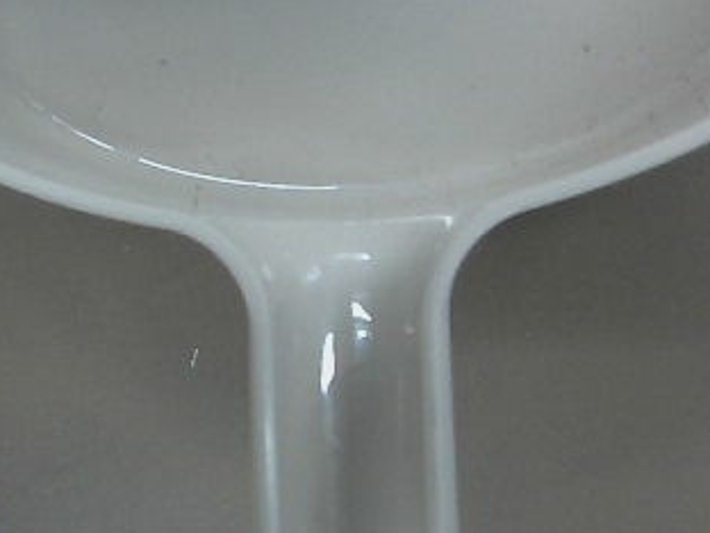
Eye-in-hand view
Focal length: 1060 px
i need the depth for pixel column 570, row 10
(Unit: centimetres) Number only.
22.6
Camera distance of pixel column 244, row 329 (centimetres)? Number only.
24.6
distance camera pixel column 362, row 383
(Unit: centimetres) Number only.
15.7
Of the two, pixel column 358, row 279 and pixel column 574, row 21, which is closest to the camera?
pixel column 358, row 279
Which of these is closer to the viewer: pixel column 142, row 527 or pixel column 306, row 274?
pixel column 306, row 274
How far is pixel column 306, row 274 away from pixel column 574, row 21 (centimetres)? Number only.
9.9
